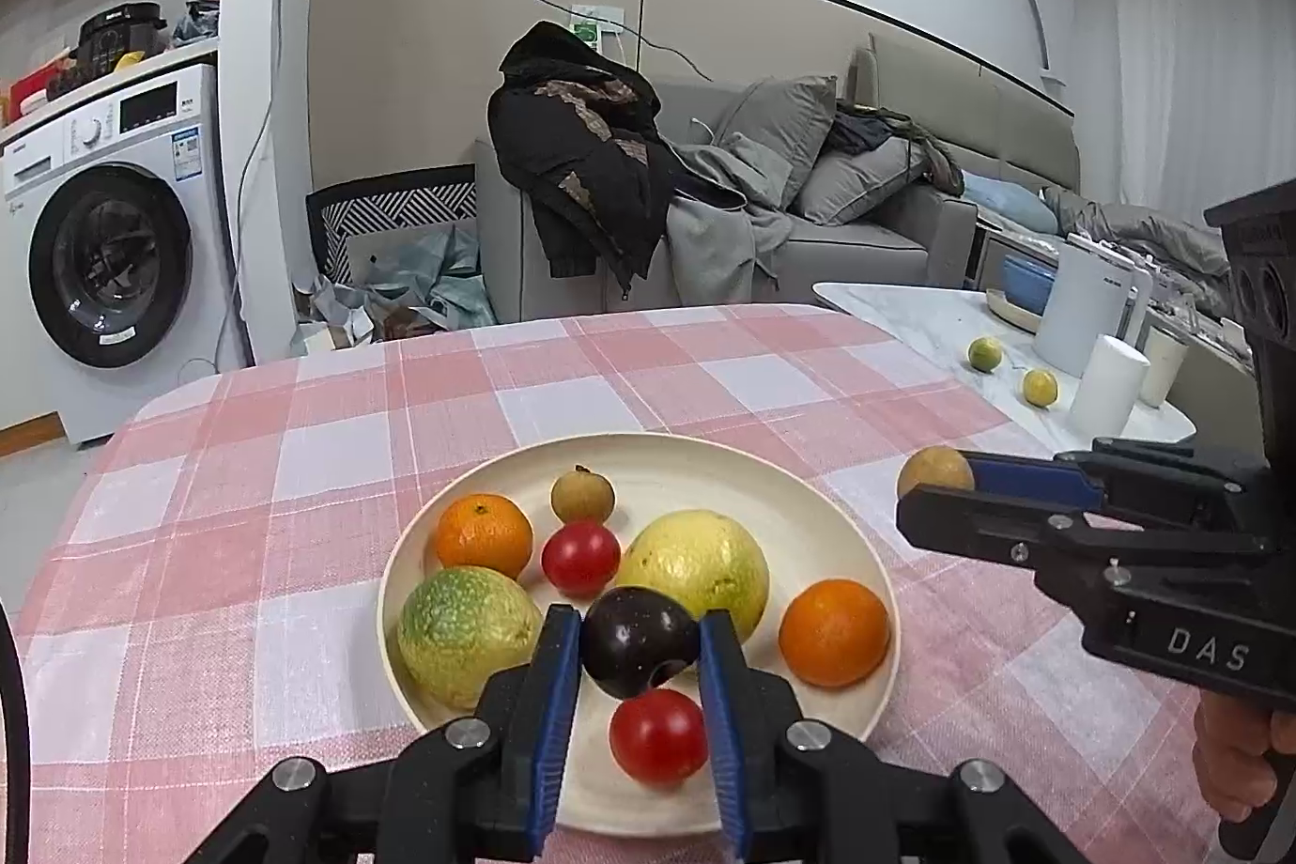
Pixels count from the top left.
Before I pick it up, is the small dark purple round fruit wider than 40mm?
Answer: No
